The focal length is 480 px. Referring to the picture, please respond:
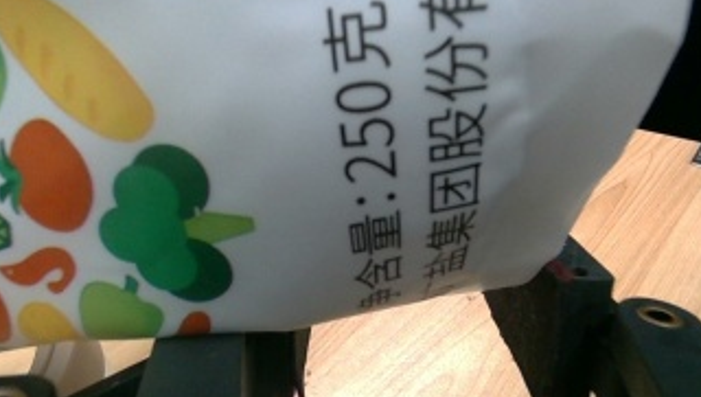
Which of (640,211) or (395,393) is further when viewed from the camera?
(640,211)

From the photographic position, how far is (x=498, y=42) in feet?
0.148

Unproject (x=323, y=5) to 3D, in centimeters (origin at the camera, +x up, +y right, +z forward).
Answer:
(1.7, -0.2, 4.3)

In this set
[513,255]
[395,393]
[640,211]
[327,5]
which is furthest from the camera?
[640,211]

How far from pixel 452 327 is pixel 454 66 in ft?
0.638

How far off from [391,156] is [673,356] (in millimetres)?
47

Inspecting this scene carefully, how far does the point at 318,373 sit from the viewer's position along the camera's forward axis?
20.7 centimetres

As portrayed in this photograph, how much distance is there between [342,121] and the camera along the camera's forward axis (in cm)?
4.7

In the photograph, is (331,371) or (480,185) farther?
(331,371)

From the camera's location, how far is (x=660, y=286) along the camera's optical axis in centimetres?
23.2

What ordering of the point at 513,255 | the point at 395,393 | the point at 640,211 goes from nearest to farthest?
the point at 513,255, the point at 395,393, the point at 640,211

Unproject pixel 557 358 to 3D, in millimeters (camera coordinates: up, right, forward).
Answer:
(-26, 33, 75)

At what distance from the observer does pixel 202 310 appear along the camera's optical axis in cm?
5.9

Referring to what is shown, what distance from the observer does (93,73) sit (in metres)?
0.045

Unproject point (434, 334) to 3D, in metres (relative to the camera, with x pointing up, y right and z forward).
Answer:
(-0.063, 0.039, 0.219)

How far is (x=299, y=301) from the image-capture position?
2.34 inches

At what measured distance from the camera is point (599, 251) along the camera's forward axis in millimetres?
257

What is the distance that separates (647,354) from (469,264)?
0.086 feet

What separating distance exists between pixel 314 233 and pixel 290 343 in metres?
0.024

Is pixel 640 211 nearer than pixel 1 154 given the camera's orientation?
No

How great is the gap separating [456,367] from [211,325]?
16.6 cm

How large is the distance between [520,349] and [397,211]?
0.050m

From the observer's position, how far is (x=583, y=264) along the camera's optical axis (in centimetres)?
7.4
